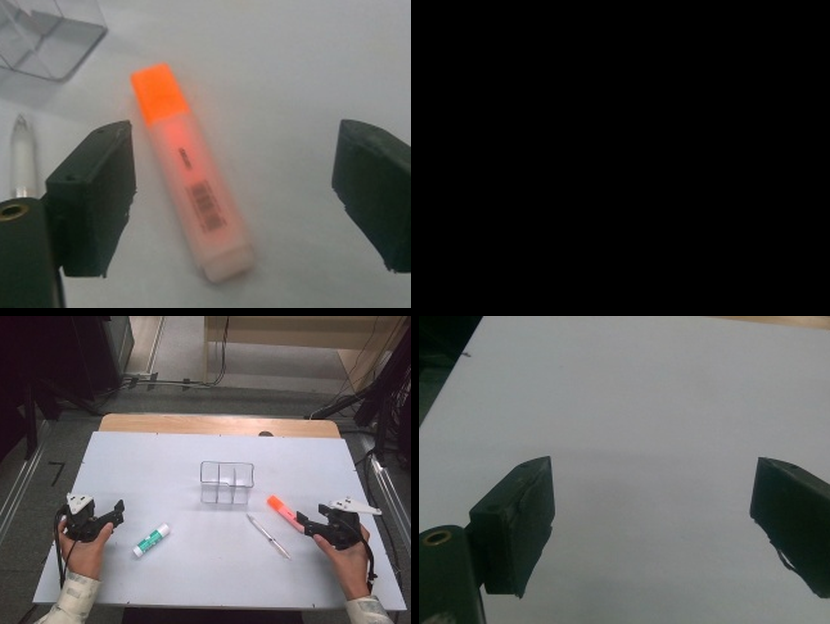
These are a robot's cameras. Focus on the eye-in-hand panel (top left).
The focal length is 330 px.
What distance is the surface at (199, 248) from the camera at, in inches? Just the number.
5.3
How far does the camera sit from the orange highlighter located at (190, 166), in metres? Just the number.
0.152
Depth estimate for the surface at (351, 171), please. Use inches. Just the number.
3.6
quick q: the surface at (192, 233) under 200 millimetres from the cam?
yes
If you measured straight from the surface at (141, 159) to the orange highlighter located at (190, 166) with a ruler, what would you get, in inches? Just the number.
1.4
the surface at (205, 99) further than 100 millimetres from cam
yes
